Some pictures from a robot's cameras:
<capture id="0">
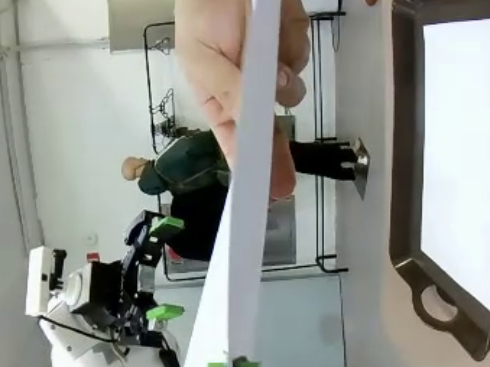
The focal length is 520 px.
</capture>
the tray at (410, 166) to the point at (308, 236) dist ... 4.0 meters
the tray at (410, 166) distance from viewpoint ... 0.7 meters
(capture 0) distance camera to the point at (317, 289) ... 4.7 meters
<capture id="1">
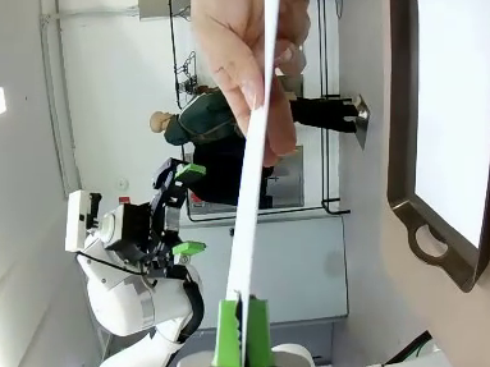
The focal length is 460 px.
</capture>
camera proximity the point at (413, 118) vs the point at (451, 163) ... the point at (451, 163)
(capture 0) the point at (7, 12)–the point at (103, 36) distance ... 0.9 meters
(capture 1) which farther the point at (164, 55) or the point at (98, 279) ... the point at (164, 55)
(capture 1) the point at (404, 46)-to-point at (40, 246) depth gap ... 2.9 meters
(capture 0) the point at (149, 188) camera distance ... 3.7 meters
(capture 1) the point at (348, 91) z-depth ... 4.1 meters
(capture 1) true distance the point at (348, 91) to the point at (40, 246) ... 3.0 meters
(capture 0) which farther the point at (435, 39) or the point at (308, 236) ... the point at (308, 236)
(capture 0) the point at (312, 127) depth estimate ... 4.5 meters
